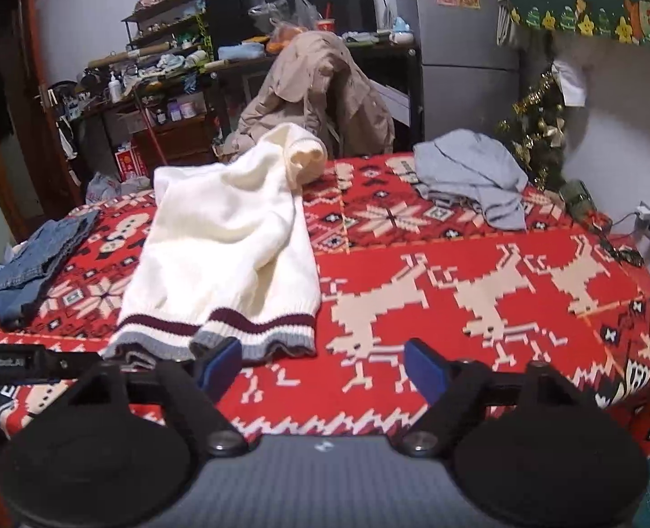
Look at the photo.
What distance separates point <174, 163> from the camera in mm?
The depth is 1742 millimeters.

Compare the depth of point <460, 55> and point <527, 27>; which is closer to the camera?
Point <527, 27> is closer.

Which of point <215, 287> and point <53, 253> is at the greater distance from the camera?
I'd go with point <53, 253>.

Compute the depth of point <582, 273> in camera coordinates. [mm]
Roughly 286 millimeters from the viewpoint.

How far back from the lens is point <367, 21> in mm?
About 1590 millimeters.

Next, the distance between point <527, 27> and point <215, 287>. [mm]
I get 1410 millimeters.

